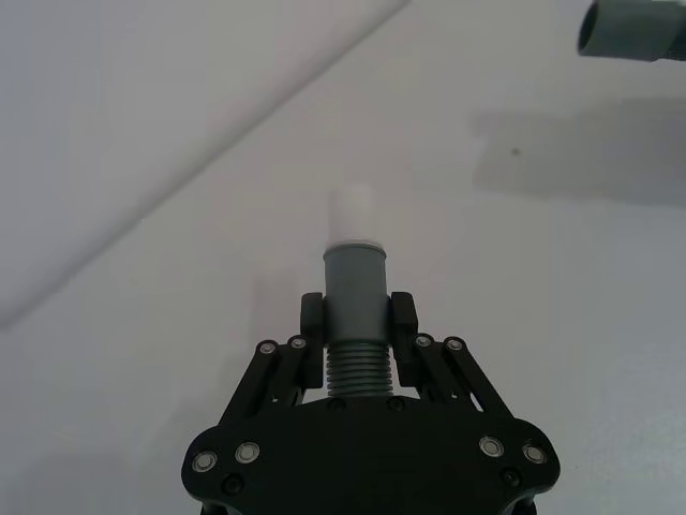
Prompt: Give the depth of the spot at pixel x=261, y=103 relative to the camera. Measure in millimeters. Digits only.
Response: 342

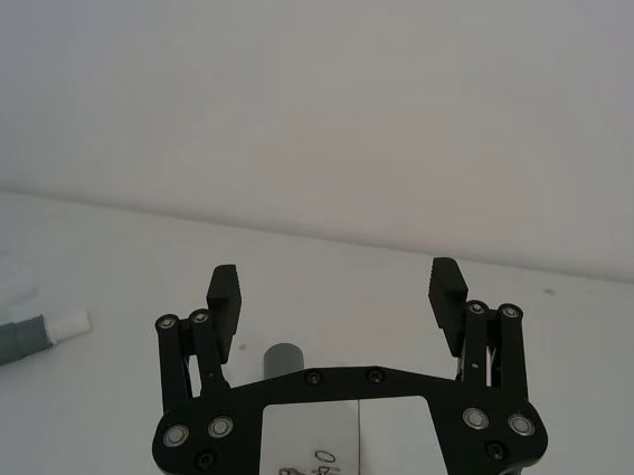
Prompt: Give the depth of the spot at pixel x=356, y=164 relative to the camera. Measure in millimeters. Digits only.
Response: 425

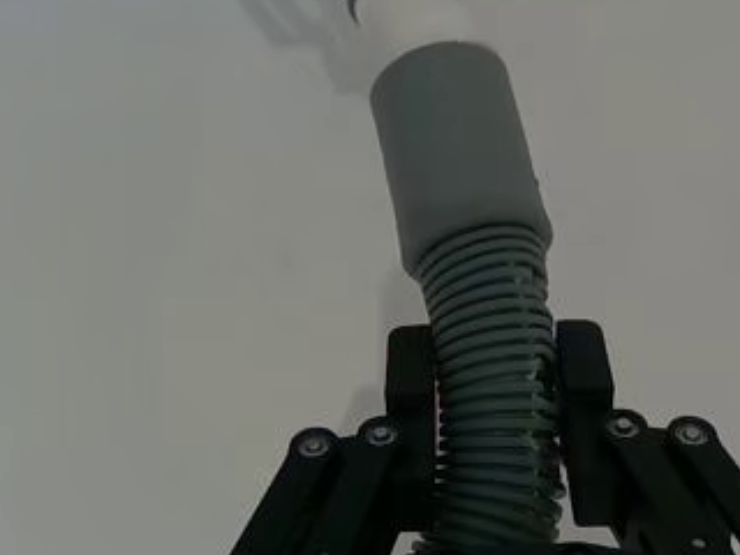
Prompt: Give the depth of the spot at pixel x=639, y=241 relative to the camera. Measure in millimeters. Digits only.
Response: 340

